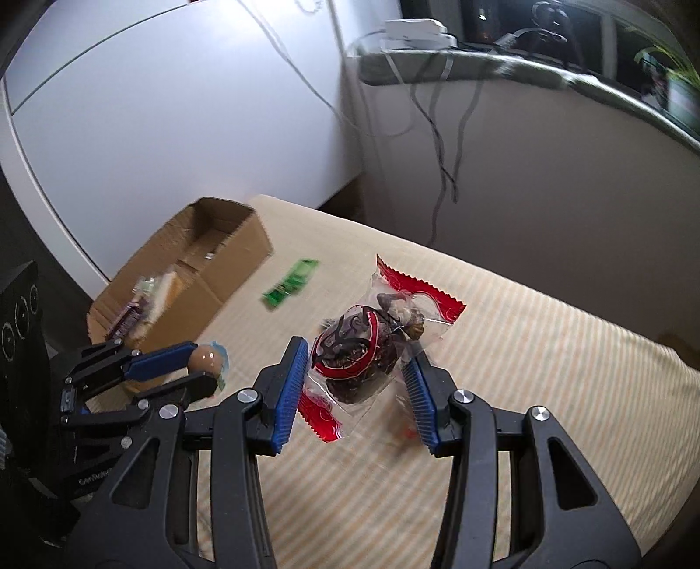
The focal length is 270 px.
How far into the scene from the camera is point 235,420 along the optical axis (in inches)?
2.45

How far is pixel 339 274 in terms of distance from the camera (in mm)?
282

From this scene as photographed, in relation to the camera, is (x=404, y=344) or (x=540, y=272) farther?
(x=540, y=272)

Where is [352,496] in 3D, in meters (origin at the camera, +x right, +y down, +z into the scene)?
(0.001, 0.155, 0.143)

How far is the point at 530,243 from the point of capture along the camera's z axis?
481 millimetres

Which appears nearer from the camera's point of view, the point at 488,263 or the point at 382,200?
the point at 488,263

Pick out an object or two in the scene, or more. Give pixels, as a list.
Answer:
- red-edged clear packet (363,350)

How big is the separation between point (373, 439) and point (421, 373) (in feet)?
0.389

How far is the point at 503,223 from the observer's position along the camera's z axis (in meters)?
0.499

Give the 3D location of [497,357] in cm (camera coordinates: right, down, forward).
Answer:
(11.9, 6.7, 19.0)

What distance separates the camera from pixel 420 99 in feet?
1.425

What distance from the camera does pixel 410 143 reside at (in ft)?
1.741

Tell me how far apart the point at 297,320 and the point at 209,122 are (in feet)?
1.124

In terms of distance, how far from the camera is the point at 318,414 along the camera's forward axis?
0.099 meters

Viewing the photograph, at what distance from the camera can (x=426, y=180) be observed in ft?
1.871

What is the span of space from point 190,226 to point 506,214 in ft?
1.927

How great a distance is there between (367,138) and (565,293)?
0.601 meters

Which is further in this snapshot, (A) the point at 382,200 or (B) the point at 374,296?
(A) the point at 382,200
